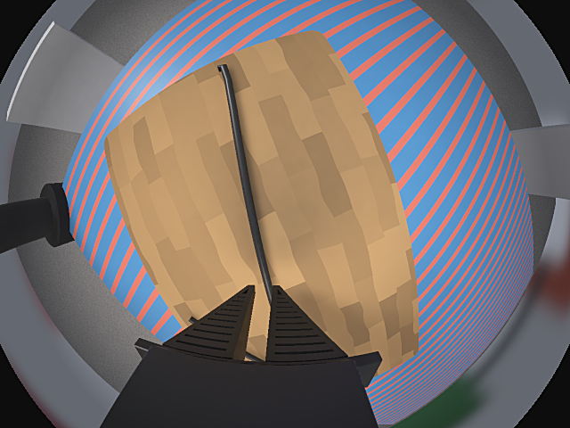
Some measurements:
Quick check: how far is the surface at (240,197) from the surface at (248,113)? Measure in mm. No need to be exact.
65
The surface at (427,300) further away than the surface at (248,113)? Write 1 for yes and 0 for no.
1
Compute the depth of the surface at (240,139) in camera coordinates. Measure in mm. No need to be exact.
131
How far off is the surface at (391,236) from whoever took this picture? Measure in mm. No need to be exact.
151
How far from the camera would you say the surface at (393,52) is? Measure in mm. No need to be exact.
126
